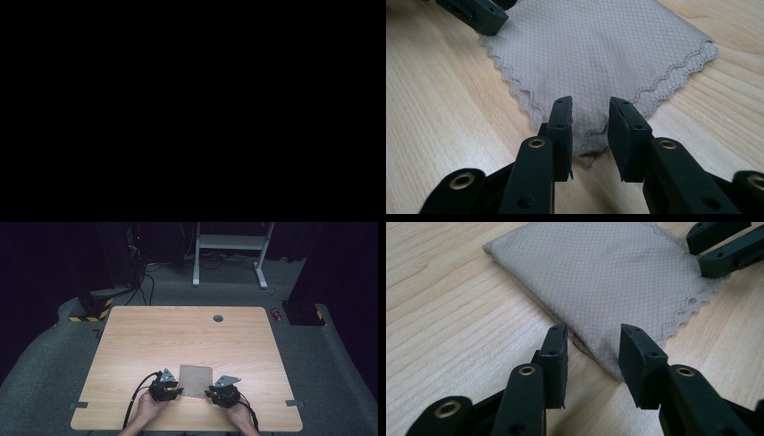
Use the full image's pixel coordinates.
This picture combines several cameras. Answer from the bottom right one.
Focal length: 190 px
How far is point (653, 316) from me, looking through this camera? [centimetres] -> 11.7 cm
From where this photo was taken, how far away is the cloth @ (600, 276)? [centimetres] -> 13.7 cm
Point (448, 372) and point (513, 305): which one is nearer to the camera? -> point (448, 372)
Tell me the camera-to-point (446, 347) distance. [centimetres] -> 10.8 cm
